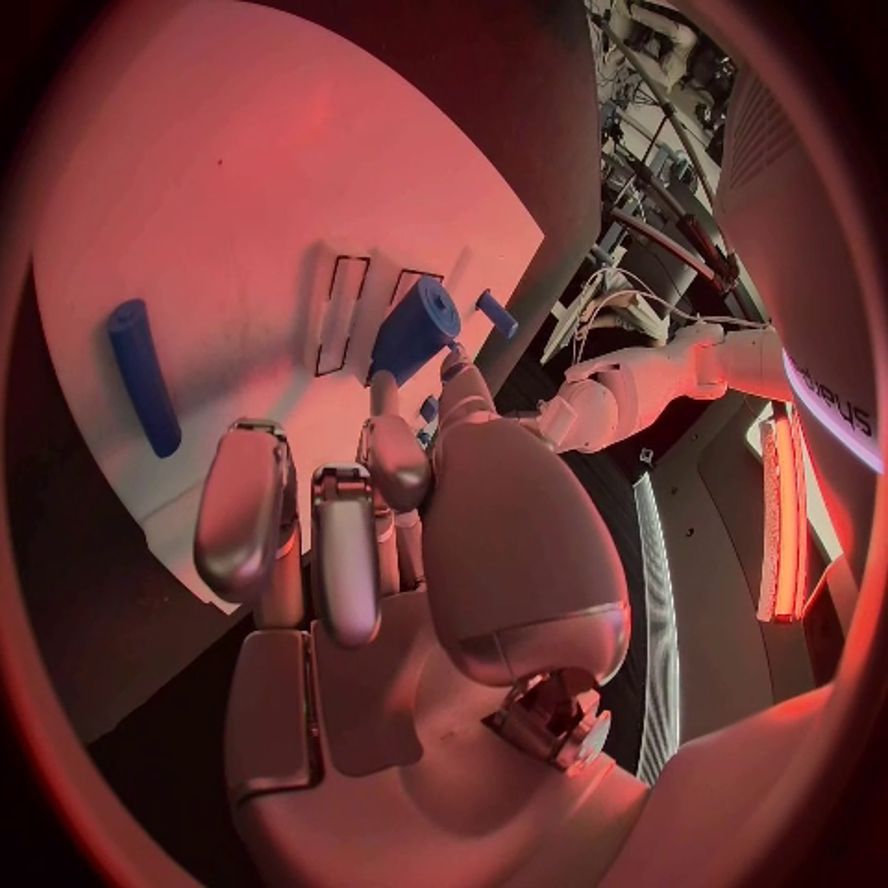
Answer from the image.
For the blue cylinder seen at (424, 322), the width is 2.9 cm.
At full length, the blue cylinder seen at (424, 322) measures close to 5.9 cm.
